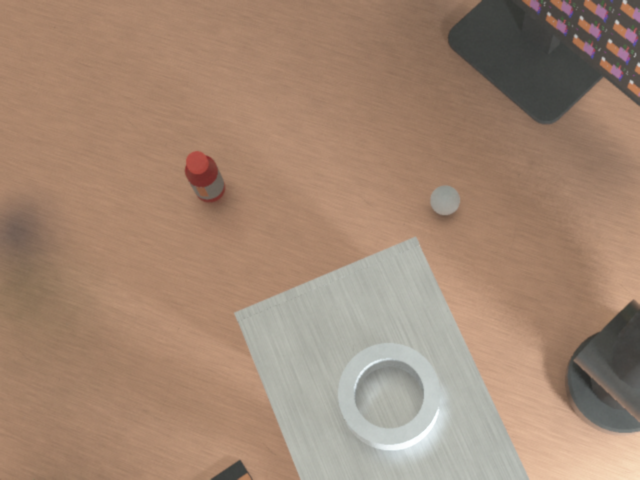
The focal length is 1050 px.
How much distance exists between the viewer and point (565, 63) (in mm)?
1586

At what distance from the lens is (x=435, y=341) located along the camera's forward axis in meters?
1.198

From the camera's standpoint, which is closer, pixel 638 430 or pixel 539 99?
pixel 638 430

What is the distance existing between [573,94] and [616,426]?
0.498 meters

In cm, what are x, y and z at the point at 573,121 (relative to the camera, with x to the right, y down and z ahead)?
(37.8, -17.7, 156.7)

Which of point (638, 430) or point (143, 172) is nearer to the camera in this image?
point (638, 430)

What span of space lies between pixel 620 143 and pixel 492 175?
0.195 meters

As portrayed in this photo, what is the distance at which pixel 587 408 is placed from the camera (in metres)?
1.402

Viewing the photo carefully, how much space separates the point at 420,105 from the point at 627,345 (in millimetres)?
559

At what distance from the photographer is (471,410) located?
1.171 meters

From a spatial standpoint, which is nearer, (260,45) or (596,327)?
(596,327)

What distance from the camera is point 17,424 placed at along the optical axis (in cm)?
149.4

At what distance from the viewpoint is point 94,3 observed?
1696mm

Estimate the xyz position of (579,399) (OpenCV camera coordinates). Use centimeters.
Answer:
(34.8, 21.4, 140.7)

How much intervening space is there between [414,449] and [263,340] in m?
0.212

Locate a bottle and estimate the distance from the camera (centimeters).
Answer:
[204, 177], 149.5 centimeters

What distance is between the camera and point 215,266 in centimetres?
154.3

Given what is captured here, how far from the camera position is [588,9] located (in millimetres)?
1386
